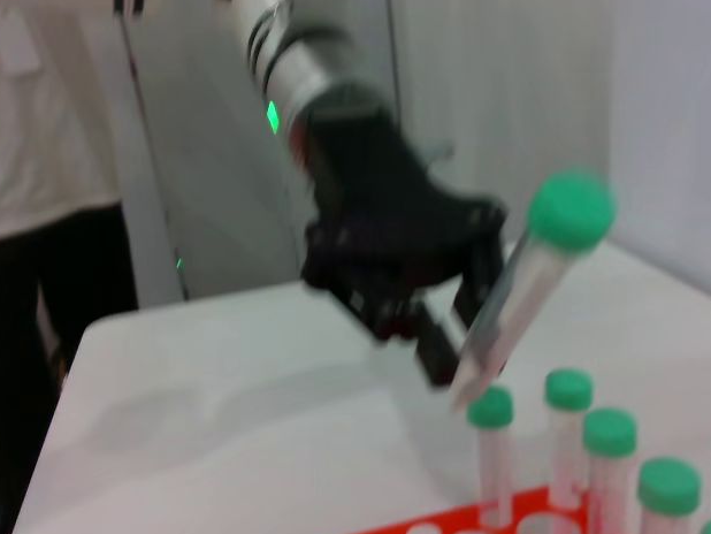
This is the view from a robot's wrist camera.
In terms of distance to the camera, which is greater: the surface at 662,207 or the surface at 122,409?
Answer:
The surface at 662,207.
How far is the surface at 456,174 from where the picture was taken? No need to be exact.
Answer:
Around 60 in.
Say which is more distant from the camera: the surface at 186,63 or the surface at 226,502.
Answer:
The surface at 186,63.
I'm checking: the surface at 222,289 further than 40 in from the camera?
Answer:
Yes.
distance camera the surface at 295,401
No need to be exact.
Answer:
Around 23 in.
